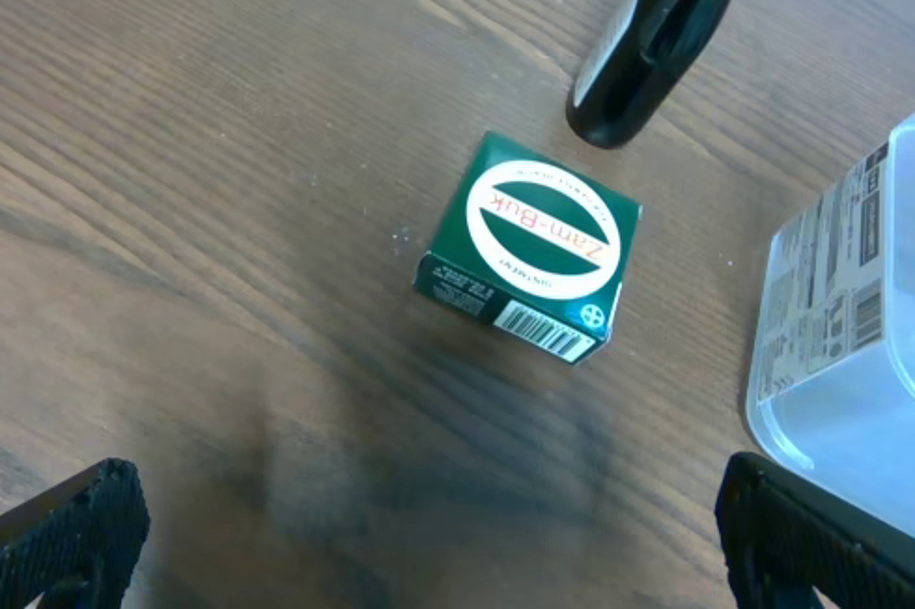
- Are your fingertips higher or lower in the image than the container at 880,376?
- Lower
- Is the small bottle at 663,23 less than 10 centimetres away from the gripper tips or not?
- No
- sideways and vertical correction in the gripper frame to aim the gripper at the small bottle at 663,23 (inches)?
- 3.5 inches to the right; 2.3 inches up
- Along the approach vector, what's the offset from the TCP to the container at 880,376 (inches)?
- 2.3 inches
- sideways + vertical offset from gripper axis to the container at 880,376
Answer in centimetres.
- 12.2 centimetres to the right; 2.1 centimetres down
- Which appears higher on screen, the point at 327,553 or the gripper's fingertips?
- The gripper's fingertips
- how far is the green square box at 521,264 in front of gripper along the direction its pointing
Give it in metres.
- 0.109 metres
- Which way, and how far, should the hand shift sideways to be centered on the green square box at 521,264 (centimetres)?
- 3.5 centimetres to the right
